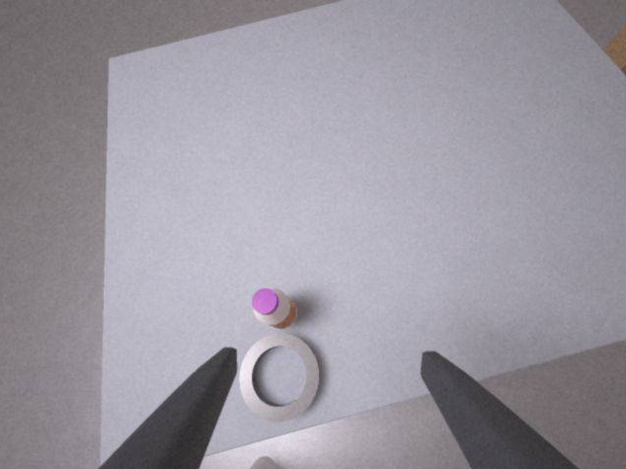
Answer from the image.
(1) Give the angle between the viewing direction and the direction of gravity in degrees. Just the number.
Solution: 22
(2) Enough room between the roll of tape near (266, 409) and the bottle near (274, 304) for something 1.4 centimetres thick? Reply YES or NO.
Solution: NO.
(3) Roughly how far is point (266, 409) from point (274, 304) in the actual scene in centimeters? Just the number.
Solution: 15.7
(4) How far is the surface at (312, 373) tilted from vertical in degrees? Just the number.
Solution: 90
